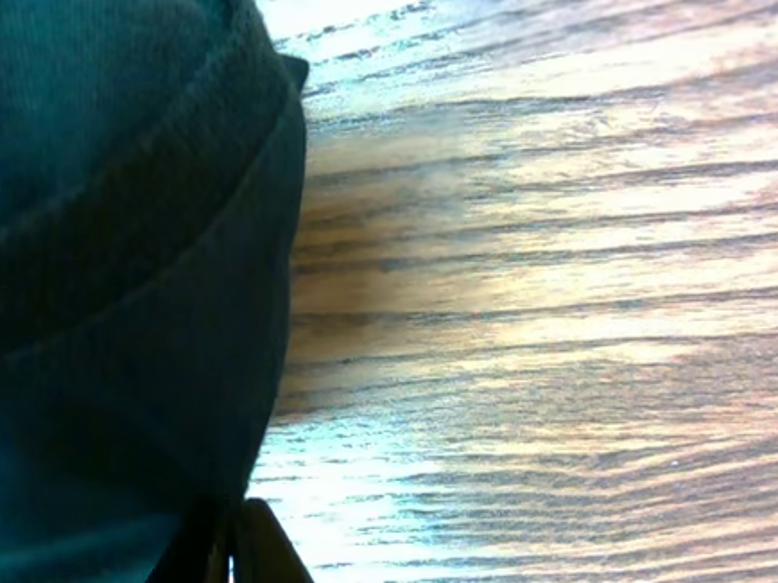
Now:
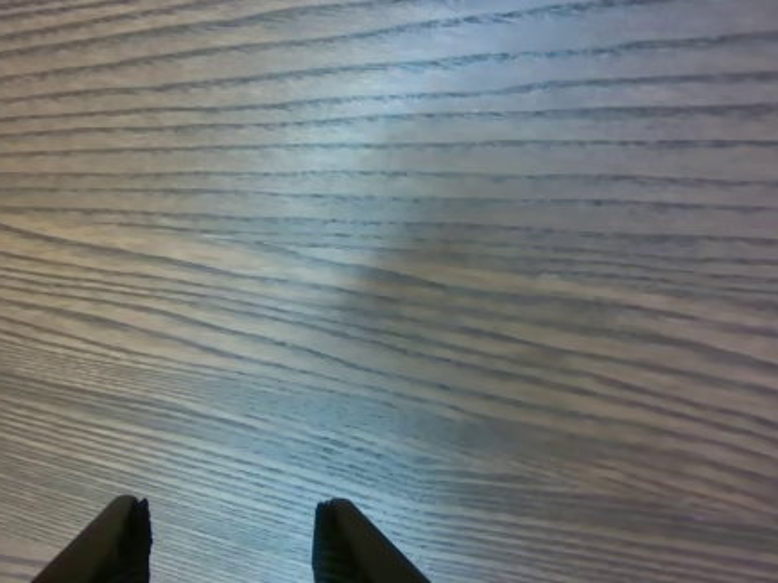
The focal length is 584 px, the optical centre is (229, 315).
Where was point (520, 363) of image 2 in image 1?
[764, 208]
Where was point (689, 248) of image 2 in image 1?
out of view
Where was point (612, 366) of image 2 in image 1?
out of view
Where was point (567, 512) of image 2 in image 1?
out of view
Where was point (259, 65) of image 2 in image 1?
out of view
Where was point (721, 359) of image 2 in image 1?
out of view
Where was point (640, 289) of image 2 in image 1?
out of view
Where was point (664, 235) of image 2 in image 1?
out of view
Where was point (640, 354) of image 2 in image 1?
out of view
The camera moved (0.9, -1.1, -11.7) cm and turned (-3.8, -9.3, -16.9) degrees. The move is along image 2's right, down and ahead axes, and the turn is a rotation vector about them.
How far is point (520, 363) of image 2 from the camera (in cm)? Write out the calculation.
Match in image 1: (764, 208)
Lens distortion: small
Corrected for the turn = (764, 208) rotated by (3.8, 9.3, 16.9) degrees = (991, 353)
Disparity in x = 991 − 520 = 471 px
Pixels from centre = 991 − 229 = 762 px
Depth = (focal length × move right − pixels from centre × move ahead) / disparity = (584 × 0.9 − 762 × (-11.7)) / 471 = (525.6 − (-8915.4)) / 471 = 9441 / 471 = 20.0 cm
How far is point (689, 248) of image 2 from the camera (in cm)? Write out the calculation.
Match in image 1: out of view, so can't triangulate
Depth by eye ≈ 17.5 cm
